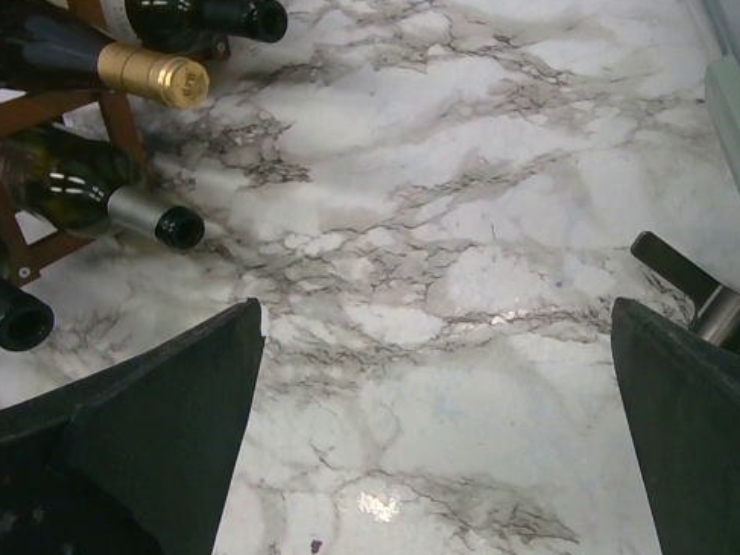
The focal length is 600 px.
Where would you grab the olive wine bottle at (8, 315), its left or right side, to pull it in toward the middle of the image?
=> Right.
Were the olive wine bottle at (8, 315) dragged directly toward the gripper, would it drift left or right in this view?
=> Right.
Suppose the robot wants the labelled bottle at (73, 180) dead centre in its view. Should it rotate the camera right or left?
=> Left.
